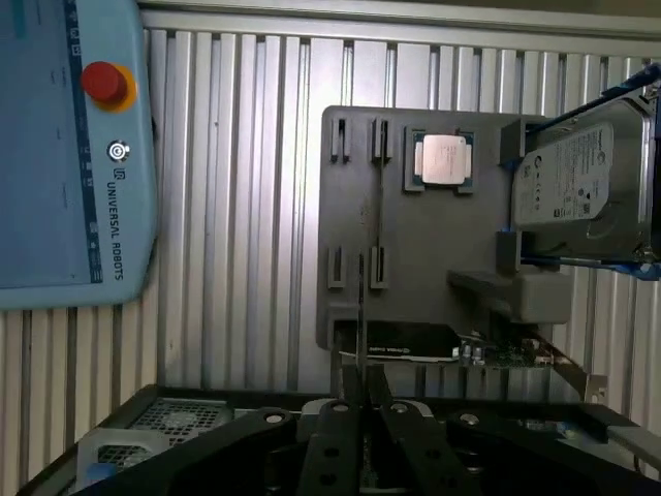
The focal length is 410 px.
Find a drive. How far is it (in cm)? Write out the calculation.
Pixel: (580, 186)
Opposite edges: (579, 115), (587, 259)
Size in pixels = √((587 - 579)² + (259 - 115)²) = 144 px
Real size ≈ 9.7 cm
Depth = focal length × real size / size in pixels = 410 × 9.7 / 144 = 27.6 cm
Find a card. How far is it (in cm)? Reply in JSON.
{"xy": [413, 344], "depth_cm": 29.7}
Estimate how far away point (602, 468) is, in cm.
7.9
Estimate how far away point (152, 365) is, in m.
0.364
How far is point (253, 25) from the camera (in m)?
0.364
